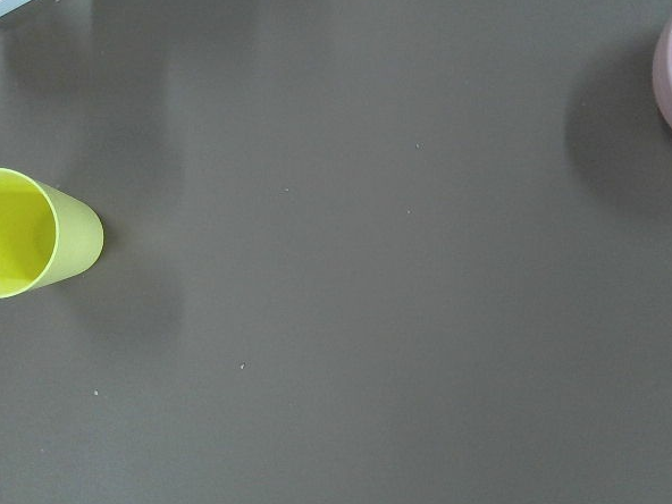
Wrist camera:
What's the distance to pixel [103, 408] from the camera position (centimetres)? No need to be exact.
39 cm
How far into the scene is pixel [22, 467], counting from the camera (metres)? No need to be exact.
0.39 m
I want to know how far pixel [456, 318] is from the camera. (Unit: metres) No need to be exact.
0.39 m
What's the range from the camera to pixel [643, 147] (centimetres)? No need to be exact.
38 cm
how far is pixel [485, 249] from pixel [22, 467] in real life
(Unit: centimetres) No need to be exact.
38 cm
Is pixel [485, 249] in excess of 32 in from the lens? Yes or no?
no
